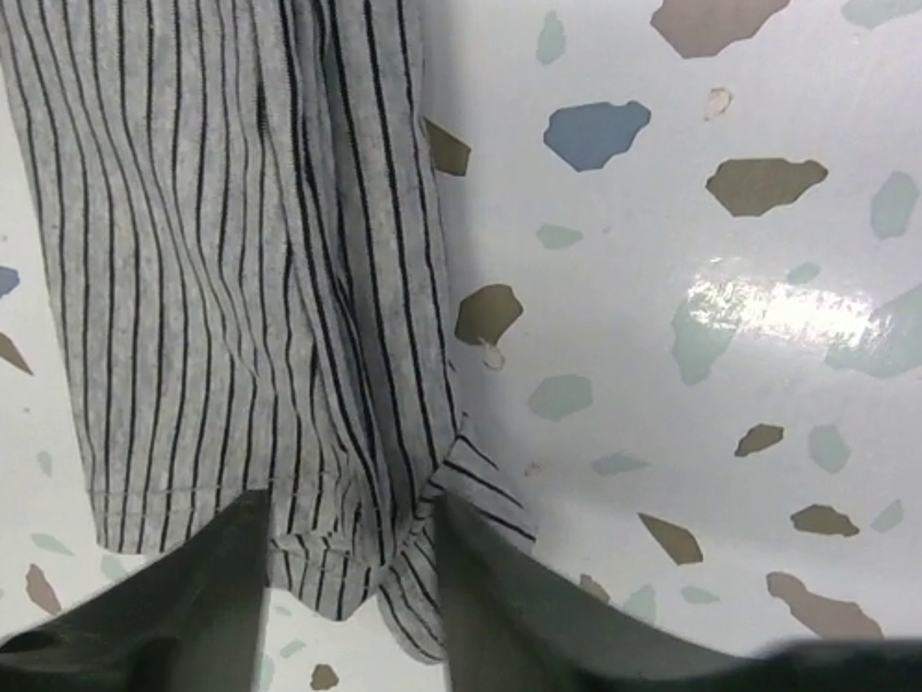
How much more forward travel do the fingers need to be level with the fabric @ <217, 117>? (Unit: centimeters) Counting only the direction the gripper points, the fabric @ <217, 117> is ahead of the jaw tips by 6.1 centimeters.
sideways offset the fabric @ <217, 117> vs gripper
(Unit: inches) The horizontal offset in the image from the tool tip to the fabric @ <217, 117> is 1.1 inches to the left.
